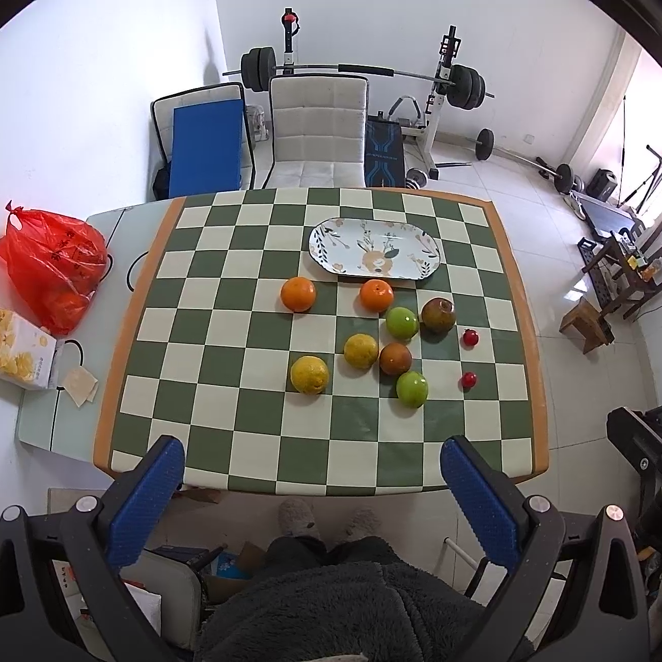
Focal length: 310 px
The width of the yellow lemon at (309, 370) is 0.06 m.
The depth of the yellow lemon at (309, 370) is 0.48 m.
